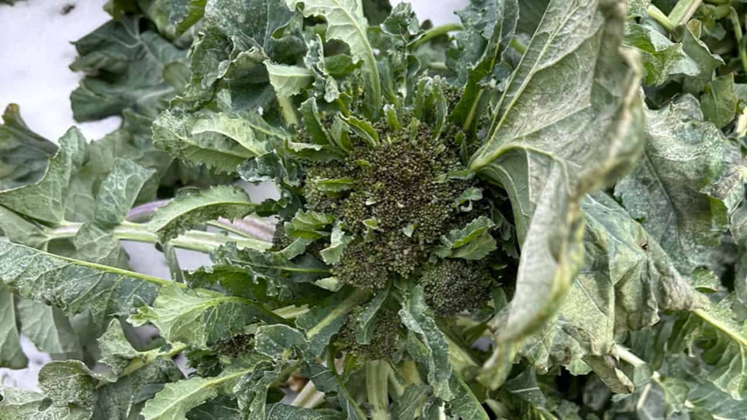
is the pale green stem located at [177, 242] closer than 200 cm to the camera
yes

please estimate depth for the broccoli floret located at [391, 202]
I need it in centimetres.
57.9 cm

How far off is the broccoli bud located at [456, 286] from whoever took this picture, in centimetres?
57.8 cm

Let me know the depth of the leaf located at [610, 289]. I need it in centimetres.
53.2 cm

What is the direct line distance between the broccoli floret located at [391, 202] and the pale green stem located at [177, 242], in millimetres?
187 mm

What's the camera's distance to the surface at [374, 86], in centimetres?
61.4 cm

